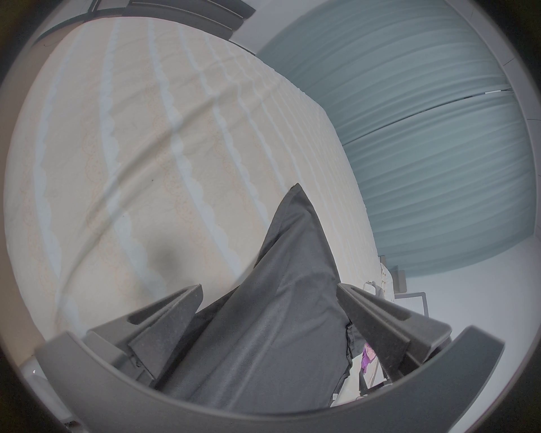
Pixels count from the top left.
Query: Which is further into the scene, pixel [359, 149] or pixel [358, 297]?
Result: pixel [359, 149]
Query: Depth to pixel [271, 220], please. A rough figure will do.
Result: 21 cm
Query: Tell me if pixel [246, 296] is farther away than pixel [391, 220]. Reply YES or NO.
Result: NO
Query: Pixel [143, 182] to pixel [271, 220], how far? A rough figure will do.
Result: 16 cm
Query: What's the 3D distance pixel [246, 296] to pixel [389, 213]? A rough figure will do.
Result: 164 cm
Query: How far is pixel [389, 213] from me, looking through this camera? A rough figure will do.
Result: 122 cm
